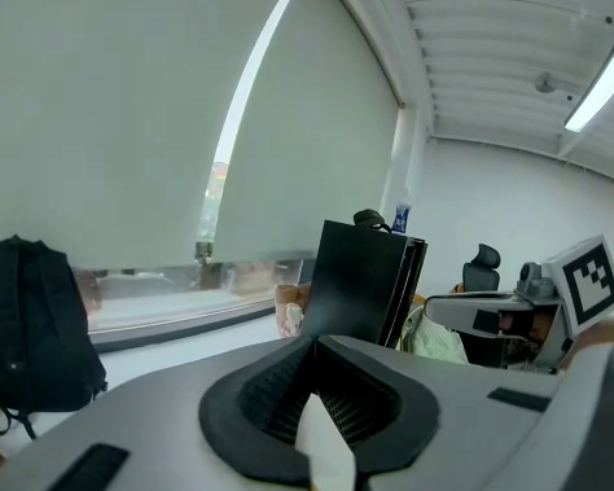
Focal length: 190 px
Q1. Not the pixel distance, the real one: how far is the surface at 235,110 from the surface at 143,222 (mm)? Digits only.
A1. 529

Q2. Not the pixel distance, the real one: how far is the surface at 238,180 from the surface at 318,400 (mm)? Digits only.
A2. 965

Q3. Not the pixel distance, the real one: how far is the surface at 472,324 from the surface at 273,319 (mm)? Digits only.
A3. 1164

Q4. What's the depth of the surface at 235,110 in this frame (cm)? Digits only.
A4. 64.1

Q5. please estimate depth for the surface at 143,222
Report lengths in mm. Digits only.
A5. 538

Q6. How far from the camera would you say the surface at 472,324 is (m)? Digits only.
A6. 0.141

